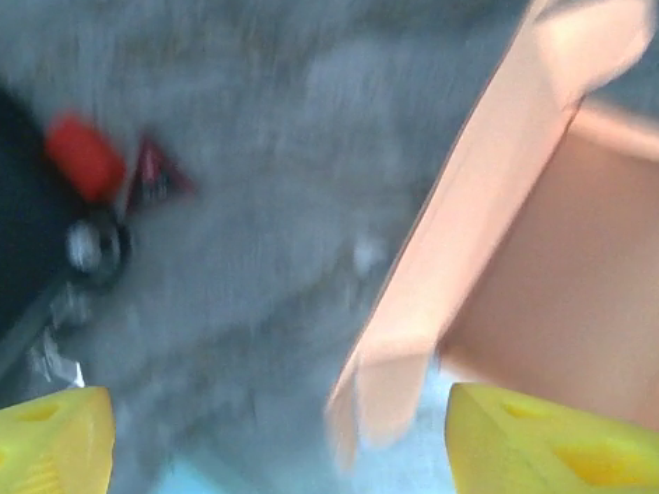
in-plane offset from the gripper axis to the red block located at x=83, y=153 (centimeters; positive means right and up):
(-13.8, -6.2)
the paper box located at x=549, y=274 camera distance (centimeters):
30.5
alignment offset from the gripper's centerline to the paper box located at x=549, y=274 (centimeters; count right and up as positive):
(+15.3, -9.3)
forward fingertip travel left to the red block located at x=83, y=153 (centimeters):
30.2
